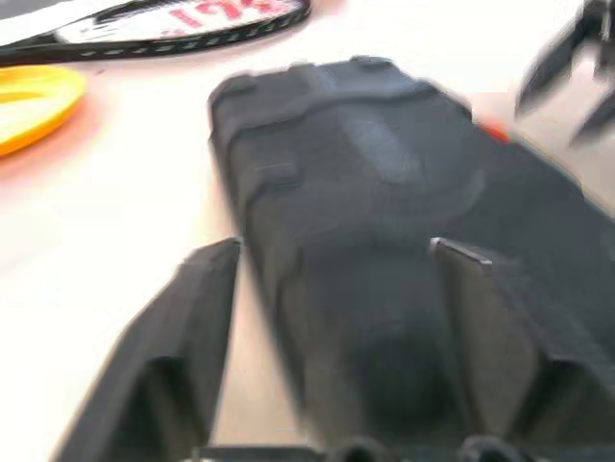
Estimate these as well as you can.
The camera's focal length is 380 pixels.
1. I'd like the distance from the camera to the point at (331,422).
About 0.117m
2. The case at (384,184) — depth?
About 0.168m
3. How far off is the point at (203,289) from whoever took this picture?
About 0.073m
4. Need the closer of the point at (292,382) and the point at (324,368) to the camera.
The point at (324,368)
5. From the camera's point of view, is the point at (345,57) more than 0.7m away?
No
